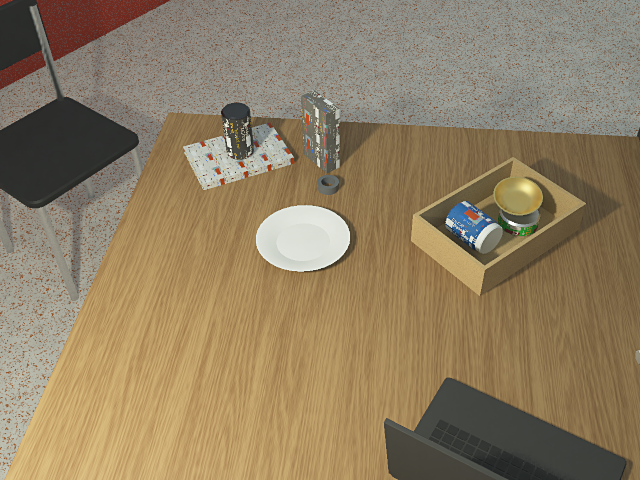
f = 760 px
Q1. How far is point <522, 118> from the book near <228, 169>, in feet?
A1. 6.4 ft

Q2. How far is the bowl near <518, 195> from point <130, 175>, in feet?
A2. 6.3 ft

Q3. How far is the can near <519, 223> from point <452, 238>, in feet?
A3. 0.5 ft

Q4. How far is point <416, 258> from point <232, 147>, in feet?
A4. 1.7 ft

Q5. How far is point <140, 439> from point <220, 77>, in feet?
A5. 8.5 ft

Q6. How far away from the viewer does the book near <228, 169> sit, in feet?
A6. 5.8 ft

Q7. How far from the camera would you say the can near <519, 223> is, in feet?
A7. 5.2 ft

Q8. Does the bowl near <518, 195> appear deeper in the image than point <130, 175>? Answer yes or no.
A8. no

